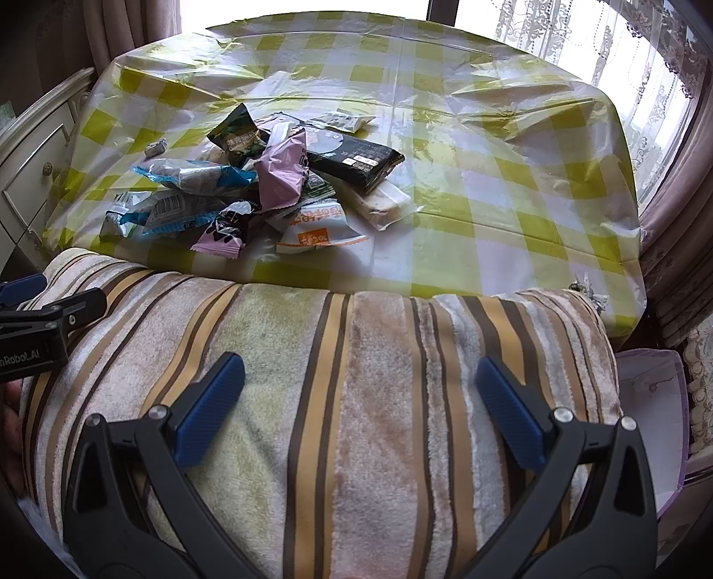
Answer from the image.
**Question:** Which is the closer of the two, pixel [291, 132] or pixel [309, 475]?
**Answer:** Pixel [309, 475]

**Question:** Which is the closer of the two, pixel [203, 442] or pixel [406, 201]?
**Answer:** Pixel [203, 442]

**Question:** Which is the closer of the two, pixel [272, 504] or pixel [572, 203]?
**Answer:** Pixel [272, 504]

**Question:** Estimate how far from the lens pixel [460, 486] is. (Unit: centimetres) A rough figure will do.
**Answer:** Roughly 7 cm

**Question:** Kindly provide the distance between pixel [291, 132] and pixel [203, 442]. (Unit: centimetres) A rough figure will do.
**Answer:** Roughly 25 cm

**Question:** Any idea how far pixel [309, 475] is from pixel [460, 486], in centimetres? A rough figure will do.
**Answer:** Roughly 5 cm

